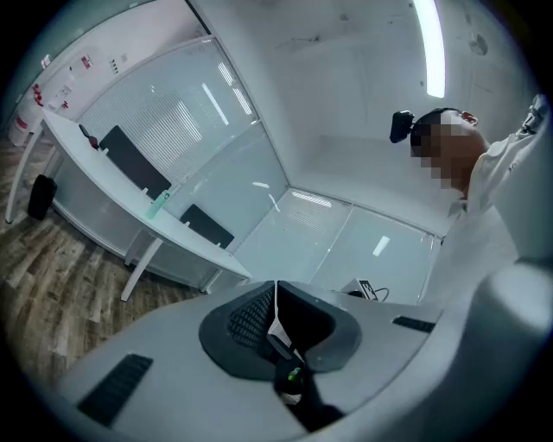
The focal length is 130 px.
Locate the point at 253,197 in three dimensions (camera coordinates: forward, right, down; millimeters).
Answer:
(1934, -326, -321)

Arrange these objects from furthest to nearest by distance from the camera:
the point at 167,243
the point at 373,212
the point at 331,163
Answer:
the point at 331,163, the point at 373,212, the point at 167,243

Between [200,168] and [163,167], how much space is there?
14.99 inches

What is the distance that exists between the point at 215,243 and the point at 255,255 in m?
0.593

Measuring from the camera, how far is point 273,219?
2.108 meters

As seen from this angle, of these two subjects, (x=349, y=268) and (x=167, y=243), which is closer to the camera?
(x=167, y=243)

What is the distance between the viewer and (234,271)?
135.2cm

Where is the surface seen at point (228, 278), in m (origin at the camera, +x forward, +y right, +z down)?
(1.801, -0.702, 0.905)

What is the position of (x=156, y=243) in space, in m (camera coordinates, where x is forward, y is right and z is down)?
(0.719, -0.826, 0.172)

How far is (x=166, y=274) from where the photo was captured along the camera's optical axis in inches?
52.62

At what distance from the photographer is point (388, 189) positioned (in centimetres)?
160.7

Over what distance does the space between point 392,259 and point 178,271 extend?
2.682 metres

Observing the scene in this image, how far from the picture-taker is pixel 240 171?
163.3 cm

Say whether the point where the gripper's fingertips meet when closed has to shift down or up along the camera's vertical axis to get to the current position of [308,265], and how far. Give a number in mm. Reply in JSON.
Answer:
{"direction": "down", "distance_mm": 517}

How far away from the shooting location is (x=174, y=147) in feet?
3.270

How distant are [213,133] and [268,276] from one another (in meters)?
1.845

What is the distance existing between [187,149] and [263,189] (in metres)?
1.194

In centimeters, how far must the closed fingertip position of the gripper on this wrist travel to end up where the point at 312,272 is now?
151.4

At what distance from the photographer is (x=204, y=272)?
1766 millimetres

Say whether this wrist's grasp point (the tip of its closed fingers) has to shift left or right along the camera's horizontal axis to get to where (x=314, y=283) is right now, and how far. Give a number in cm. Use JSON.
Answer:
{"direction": "right", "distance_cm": 44.3}

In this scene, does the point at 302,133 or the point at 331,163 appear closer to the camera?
the point at 302,133

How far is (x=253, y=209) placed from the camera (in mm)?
2012

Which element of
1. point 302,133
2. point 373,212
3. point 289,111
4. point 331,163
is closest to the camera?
point 373,212

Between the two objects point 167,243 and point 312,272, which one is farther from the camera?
point 312,272

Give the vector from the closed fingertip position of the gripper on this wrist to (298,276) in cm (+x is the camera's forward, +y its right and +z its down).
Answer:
(136.1, 27.0, 64.5)

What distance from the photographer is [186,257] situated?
1.495m

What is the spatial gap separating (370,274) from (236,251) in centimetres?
186.5
